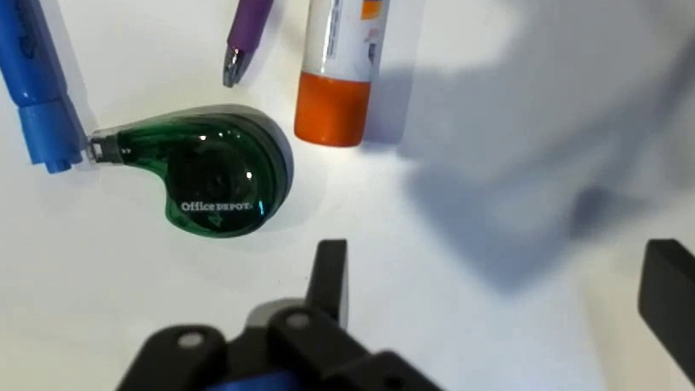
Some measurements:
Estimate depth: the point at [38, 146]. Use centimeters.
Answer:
around 26.6 cm
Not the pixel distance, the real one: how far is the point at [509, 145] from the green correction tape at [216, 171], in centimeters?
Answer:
around 12.2 cm
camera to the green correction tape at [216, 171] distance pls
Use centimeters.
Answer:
around 25.6 cm
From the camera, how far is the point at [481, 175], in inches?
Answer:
around 10.6 in
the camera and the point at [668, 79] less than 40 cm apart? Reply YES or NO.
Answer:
YES
